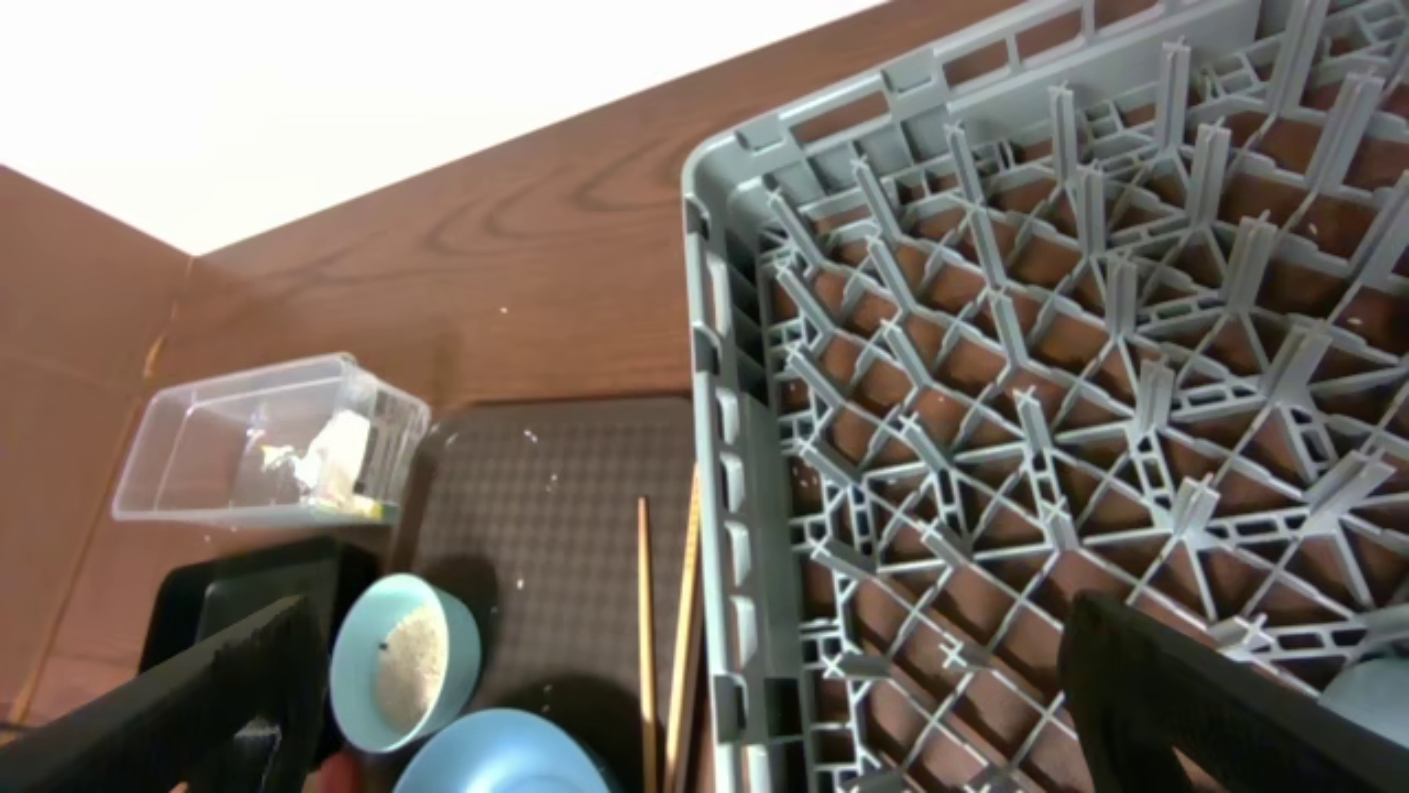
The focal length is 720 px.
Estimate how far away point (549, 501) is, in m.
0.546
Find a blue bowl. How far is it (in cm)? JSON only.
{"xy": [507, 752], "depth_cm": 47.1}
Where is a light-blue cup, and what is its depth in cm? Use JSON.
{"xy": [399, 593], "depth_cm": 53.7}
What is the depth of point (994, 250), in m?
0.405
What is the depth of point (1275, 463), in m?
0.331
